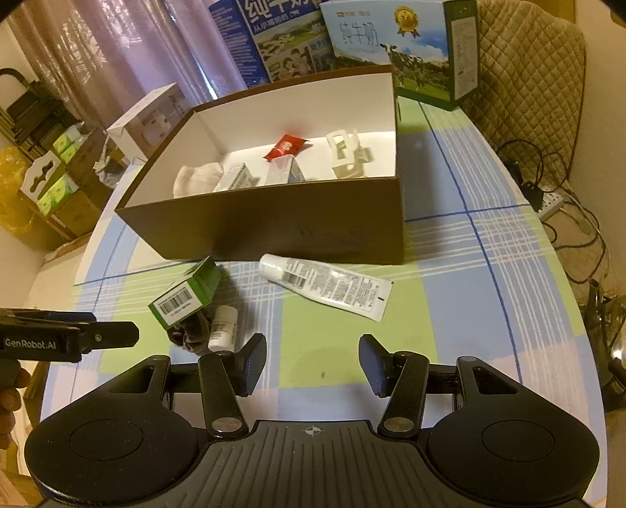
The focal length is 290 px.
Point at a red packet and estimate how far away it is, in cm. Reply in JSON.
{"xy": [288, 145], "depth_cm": 42.7}
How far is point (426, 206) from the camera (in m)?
0.327
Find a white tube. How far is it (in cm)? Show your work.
Position in the image: (322, 283)
Endpoints: (260, 263), (386, 302)
Apparent span = √((386 - 260)² + (302 - 263)²) = 132 px
Physical span ≈ 13.9 cm
Distance = focal length · physical span / apparent span = 290 · 13.9 / 132 = 30.5 cm
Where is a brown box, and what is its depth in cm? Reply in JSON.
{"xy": [327, 219], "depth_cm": 25.6}
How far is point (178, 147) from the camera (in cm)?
41.0
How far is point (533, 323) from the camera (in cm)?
21.8
